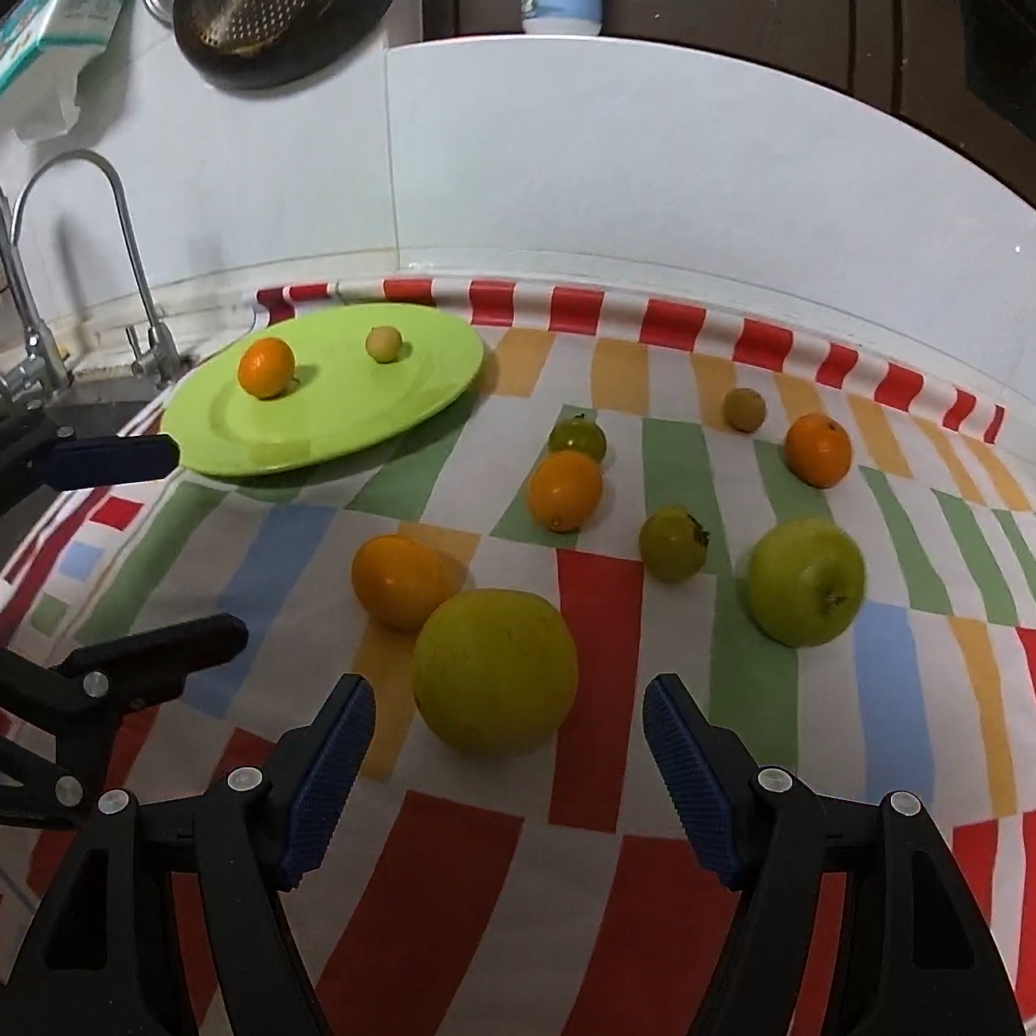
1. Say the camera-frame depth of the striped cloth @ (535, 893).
~4.6 in
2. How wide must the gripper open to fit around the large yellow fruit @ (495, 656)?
~1.8 in
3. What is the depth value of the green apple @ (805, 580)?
~5.8 in
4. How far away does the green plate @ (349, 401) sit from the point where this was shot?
~11.1 in
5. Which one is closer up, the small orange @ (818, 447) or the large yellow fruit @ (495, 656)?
the large yellow fruit
